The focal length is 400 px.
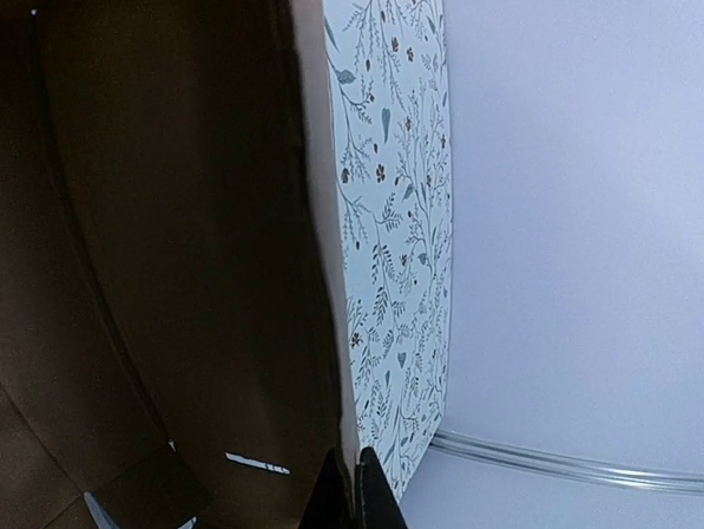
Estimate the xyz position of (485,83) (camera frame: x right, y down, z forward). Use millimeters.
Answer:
(176, -237, 473)

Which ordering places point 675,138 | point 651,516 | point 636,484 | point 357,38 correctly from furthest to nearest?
point 636,484, point 651,516, point 675,138, point 357,38

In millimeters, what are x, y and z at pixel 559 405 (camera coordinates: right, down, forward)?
(351, 239, 592)

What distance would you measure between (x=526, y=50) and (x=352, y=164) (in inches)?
12.88

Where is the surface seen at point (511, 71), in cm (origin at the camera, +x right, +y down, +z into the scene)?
(20.7, -24.7, 45.1)

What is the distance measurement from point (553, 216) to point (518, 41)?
237 millimetres

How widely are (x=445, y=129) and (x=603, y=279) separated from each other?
0.304 metres

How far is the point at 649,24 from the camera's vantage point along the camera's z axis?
0.337 meters

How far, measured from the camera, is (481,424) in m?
0.684

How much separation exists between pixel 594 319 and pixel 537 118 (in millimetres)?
299

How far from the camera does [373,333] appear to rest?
36.8cm

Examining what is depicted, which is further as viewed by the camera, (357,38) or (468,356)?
(468,356)

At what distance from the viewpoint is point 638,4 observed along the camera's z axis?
1.091ft

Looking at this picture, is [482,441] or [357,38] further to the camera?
[482,441]

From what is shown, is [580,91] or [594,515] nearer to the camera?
[580,91]

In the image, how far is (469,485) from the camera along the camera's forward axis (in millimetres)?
627

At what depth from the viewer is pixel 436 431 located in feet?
2.397

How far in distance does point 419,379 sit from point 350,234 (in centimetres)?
29.6

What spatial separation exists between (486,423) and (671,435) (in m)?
0.352

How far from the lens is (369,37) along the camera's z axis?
0.960ft

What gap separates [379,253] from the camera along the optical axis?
1.168 ft

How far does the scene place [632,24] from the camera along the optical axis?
0.348 m

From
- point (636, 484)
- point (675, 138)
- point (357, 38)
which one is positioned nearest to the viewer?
point (357, 38)
